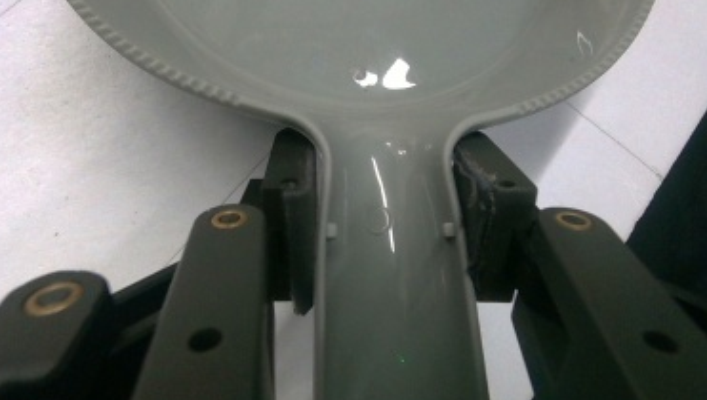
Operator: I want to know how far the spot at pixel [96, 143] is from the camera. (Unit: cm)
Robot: About 12.1 cm.
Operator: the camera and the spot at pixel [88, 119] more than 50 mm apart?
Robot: yep
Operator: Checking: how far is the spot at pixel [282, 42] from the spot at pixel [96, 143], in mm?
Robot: I get 63 mm.
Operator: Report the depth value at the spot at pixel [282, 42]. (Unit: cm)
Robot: I'd say 12.6 cm.
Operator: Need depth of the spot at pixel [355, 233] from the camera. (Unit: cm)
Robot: The camera is 9.1 cm from the spot at pixel [355, 233].
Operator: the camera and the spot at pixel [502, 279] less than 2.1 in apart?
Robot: nope
